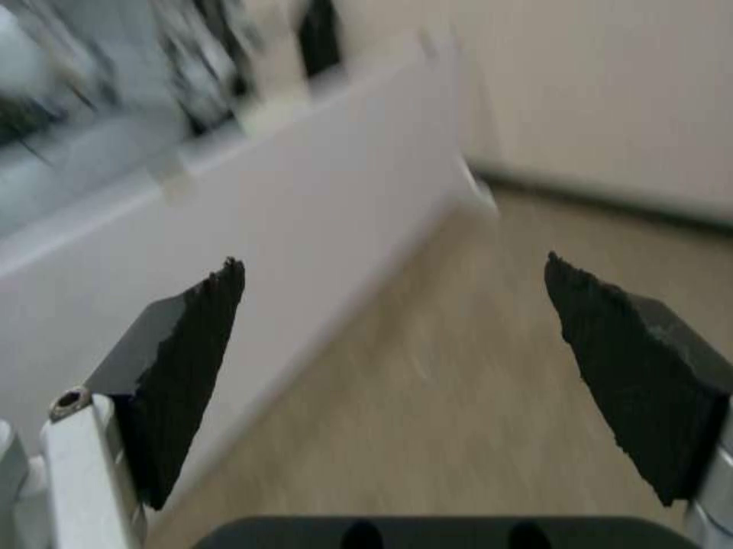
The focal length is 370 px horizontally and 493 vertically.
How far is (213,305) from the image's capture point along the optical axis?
10.5 centimetres

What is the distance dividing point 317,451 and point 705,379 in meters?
0.634

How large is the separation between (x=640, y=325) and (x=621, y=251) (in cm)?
89.5

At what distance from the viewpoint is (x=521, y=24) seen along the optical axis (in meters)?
1.016

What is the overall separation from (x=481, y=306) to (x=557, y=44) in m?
0.596

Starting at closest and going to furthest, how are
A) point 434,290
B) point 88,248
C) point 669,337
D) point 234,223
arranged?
point 669,337 < point 88,248 < point 234,223 < point 434,290

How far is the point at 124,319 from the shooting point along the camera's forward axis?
21.41 inches

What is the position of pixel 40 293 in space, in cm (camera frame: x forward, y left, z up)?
(46.2, 40.9, -2.2)

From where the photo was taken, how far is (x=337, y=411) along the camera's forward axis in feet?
2.280

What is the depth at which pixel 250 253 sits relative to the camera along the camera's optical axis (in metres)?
0.685

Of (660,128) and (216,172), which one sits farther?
(660,128)

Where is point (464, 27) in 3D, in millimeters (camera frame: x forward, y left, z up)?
(1115, -291, 551)

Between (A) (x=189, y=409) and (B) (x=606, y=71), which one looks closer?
(A) (x=189, y=409)

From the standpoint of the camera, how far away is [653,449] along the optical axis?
0.276 feet

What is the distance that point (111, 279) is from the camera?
0.520 meters

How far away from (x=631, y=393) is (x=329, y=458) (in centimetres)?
60.1

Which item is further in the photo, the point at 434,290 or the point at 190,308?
the point at 434,290

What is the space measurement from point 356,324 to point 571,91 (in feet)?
2.477

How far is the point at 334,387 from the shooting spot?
0.737 metres

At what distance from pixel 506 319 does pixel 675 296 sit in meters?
0.318

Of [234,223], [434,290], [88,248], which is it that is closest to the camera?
[88,248]

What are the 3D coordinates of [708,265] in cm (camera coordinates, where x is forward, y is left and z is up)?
(75.1, -69.0, 0.8)

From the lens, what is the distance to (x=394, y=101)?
0.953 meters
